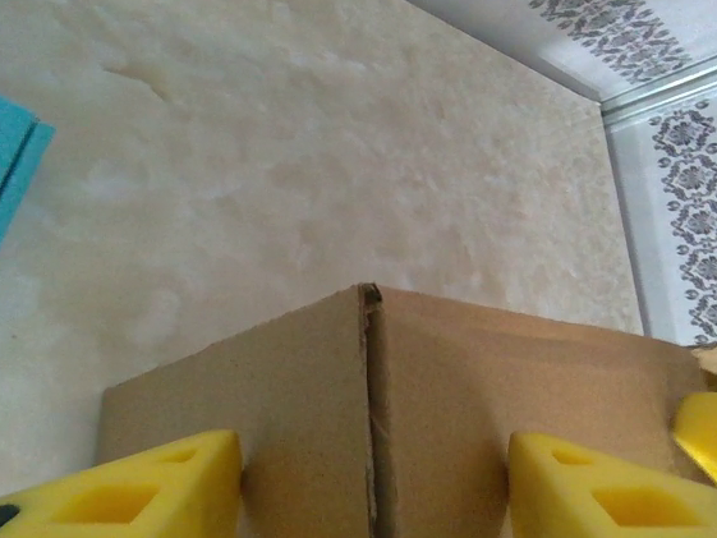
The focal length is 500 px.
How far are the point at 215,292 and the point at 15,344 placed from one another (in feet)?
0.255

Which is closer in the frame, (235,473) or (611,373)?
(235,473)

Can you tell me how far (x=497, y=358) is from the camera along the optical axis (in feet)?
0.327

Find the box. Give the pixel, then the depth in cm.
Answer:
(454, 385), 8.8 cm

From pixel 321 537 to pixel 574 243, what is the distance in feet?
1.634

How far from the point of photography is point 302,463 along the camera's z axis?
0.273 ft

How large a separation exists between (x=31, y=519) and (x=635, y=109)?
779 millimetres

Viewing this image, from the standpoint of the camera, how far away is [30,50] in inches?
7.57

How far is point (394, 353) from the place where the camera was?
0.263 ft

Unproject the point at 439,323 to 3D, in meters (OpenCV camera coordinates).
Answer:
(0.014, 0.010, 0.090)

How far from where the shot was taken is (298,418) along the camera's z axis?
0.086 m

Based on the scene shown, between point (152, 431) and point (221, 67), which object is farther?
point (221, 67)

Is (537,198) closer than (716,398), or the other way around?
(716,398)

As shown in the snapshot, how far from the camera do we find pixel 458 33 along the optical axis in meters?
0.422

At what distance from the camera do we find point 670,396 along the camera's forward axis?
0.159 meters

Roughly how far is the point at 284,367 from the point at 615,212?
62.6 cm

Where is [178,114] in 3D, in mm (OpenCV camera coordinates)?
(-82, -70, 231)

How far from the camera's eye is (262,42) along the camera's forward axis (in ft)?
0.894
